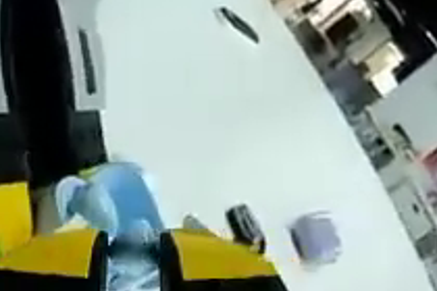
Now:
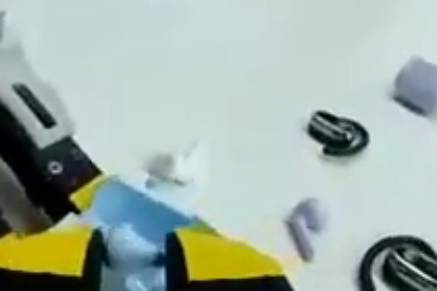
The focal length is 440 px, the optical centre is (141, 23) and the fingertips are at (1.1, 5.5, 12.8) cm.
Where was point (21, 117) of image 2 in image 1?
[75, 68]
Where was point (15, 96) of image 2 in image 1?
[77, 42]
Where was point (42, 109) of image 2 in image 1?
[91, 70]
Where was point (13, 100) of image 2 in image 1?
[75, 45]
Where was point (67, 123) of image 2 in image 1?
[101, 96]
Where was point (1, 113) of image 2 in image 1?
[61, 51]
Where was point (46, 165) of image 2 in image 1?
[75, 130]
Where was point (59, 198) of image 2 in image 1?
[68, 165]
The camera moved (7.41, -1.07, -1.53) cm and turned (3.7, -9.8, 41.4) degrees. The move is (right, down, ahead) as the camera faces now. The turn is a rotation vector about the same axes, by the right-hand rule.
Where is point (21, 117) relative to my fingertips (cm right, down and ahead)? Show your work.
Same point in image 1: (75, 68)
Lens distortion: small
Without the rotation = (75, 68) rotated by (-3.7, 9.8, -41.4) degrees = (200, 101)
Parallax in x = 200 - 21 = 179 px
Pixels from centre = 200 - 141 = 59 px
Depth = (focal length * move right - pixels from centre * move ahead) / parallax = (440 * 7.41 - 59 * (-1.53)) / 179 = (3260.4 - (-90.27)) / 179 = 3350.67 / 179 = 18.7 cm
Right of the camera ~ -5.3 cm
Down from the camera ~ 4.2 cm
Offset = (right, down, depth) - fingertips = (-5.3, 4.2, 18.7) - (1.1, 5.5, 12.8) = (-6.4, -1.3, 5.9) cm
Between the fingers? no
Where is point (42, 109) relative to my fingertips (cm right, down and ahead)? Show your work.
Same point in image 1: (91, 70)
Lens distortion: small
Without the rotation = (91, 70) rotated by (-3.7, 9.8, -41.4) degrees = (214, 92)
Parallax in x = 214 - 42 = 172 px
Pixels from centre = 214 - 141 = 73 px
Depth = (focal length * move right - pixels from centre * move ahead) / parallax = (440 * 7.41 - 73 * (-1.53)) / 172 = (3260.4 - (-111.69)) / 172 = 3372.09 / 172 = 19.6 cm
Right of the camera ~ -4.6 cm
Down from the camera ~ 4.0 cm
Offset = (right, down, depth) - fingertips = (-4.6, 4.0, 19.6) - (1.1, 5.5, 12.8) = (-5.7, -1.5, 6.8) cm
Between the fingers? no
